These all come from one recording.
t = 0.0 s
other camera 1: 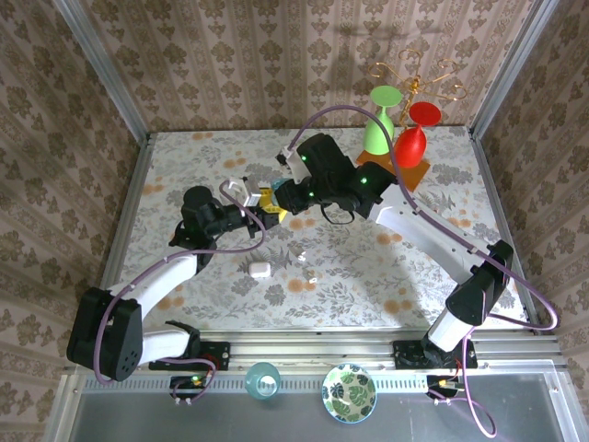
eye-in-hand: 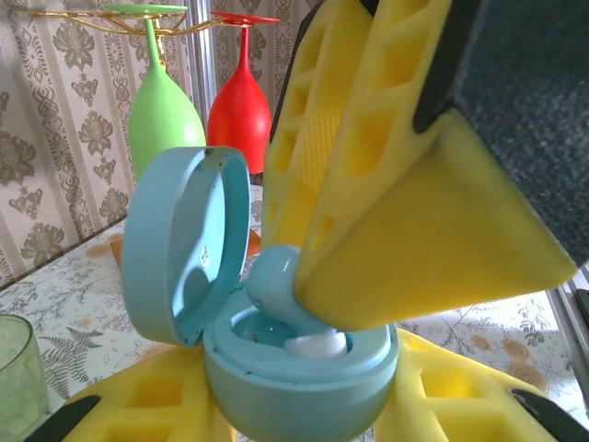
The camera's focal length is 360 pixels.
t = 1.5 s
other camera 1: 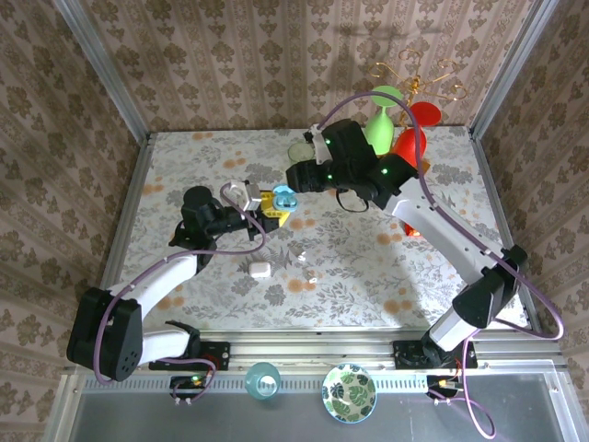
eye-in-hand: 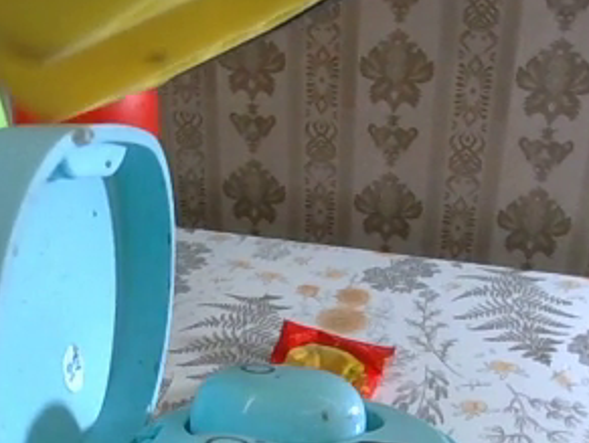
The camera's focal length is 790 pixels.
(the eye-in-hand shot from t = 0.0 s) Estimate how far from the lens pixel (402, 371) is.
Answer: I'd estimate 67 millimetres.
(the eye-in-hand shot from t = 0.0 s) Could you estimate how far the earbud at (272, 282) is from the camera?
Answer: Maybe 65 millimetres.
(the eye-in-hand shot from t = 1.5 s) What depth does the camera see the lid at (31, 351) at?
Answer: It's about 75 millimetres away.
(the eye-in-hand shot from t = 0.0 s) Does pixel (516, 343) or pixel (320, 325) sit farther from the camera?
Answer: Pixel (516, 343), I'd say.
